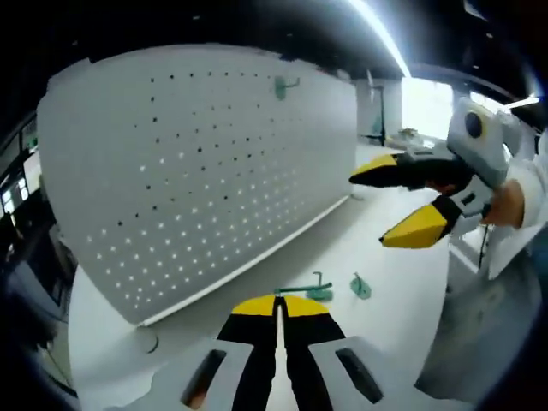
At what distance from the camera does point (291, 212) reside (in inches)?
15.17

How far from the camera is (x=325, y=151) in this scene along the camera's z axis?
412 mm

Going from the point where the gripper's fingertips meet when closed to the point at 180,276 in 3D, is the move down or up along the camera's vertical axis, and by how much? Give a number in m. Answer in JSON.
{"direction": "down", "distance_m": 0.053}

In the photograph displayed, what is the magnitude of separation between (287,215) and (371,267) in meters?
0.203

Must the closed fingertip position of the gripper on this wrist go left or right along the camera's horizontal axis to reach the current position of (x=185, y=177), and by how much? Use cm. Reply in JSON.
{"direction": "left", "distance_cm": 11.3}

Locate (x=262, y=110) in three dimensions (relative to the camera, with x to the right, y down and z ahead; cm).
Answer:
(-2.2, -15.5, 25.4)

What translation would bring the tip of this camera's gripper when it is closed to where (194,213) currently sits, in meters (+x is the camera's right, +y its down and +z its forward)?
(-0.110, -0.045, 0.108)

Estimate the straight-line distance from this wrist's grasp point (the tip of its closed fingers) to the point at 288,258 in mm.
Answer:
240

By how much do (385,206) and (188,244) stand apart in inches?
21.73

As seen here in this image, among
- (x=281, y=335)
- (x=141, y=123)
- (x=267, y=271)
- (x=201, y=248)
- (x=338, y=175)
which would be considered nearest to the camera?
(x=141, y=123)

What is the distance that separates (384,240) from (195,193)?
0.219 meters

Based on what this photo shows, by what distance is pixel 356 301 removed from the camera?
246mm

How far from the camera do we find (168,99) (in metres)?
0.156

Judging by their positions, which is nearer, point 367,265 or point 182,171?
point 182,171

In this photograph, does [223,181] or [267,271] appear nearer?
[223,181]

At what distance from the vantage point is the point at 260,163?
28.6cm

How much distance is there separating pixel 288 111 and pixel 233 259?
28.1 centimetres

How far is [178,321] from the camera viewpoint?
0.223 m

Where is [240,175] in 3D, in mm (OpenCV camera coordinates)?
(-55, -51, 266)

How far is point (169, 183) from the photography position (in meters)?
0.194

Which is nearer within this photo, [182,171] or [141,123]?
[141,123]

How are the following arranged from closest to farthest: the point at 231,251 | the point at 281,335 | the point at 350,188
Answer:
the point at 281,335 < the point at 231,251 < the point at 350,188

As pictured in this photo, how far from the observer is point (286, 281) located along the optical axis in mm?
303

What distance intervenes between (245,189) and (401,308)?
12.79 inches

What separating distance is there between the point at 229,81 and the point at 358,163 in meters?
0.964

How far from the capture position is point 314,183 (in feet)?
1.365

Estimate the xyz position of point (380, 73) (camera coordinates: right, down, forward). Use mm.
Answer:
(2701, -3535, 3136)
